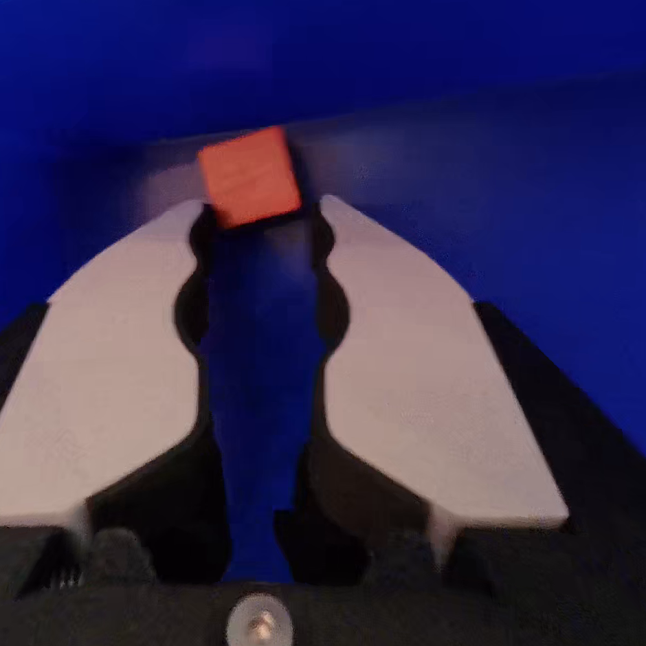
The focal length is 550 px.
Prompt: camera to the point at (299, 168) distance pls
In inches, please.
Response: Looks like 5.6 inches.

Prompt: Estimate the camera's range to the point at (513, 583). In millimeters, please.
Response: Depth: 63 millimeters.

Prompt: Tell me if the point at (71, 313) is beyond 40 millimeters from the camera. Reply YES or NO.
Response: YES.

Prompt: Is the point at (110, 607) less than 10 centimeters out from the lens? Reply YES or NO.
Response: YES.

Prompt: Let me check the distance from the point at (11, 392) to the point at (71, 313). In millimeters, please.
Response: Best guess: 17 millimeters.

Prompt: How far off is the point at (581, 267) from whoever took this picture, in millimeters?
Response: That's 142 millimeters.

